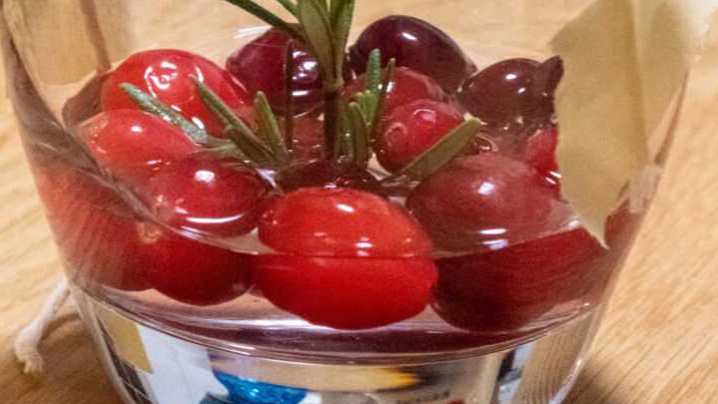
What's the depth of the cranberry at (501, 244) in this frame? 34.6 cm.
Depth estimate for the rosemary sprig at (311, 9), please. 36.1 cm.
What's the z-distance of the spot at pixel (227, 241) from the camera? 34.8 cm.
i need the depth for the red cranberry at (344, 260) 34.0 cm.
Estimate how far from the lens the spot at pixel (98, 260) is. 36.3 cm.
Give the depth of the spot at pixel (216, 375) relative to the camera. 35.9 cm.
camera to the spot at pixel (471, 315) distance pls 34.9 cm.
How long would a straight line from the rosemary sprig at (311, 9) to the red cranberry at (344, 260) be? 3.4 cm.
